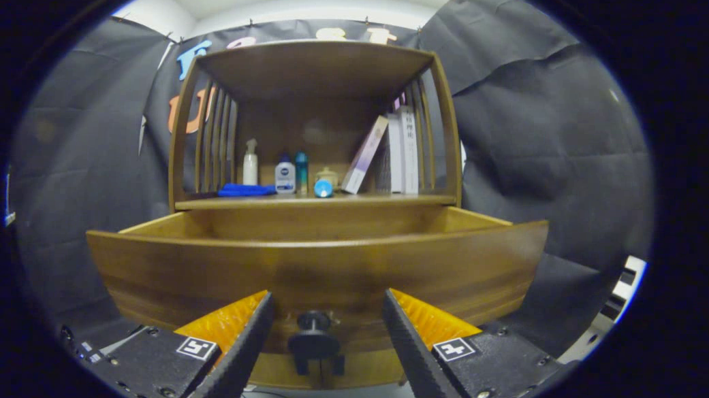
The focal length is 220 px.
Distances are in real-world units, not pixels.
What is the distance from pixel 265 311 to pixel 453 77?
1315 mm

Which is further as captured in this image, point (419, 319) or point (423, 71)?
point (423, 71)

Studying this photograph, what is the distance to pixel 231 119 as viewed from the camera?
0.587 m

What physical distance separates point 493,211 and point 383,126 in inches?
26.59

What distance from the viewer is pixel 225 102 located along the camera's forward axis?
498 millimetres

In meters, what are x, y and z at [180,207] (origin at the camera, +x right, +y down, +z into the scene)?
(-0.309, 0.014, 0.301)

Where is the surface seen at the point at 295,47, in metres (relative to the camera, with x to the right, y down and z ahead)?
(-0.116, -0.383, 0.351)

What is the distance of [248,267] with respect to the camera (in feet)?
0.432

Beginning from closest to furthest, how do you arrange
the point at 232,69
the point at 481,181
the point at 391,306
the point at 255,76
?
the point at 391,306 < the point at 232,69 < the point at 255,76 < the point at 481,181

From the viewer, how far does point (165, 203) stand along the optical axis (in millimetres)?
791

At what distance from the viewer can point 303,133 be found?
0.669m

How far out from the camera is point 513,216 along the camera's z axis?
28.82 inches

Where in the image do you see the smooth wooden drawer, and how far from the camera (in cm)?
(317,273), 14.0 cm

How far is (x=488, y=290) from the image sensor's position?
0.566 feet

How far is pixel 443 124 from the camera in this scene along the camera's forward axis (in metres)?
0.402

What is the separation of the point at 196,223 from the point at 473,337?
0.428m

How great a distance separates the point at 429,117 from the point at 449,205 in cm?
25.3

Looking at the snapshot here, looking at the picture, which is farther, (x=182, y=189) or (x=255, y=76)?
(x=255, y=76)
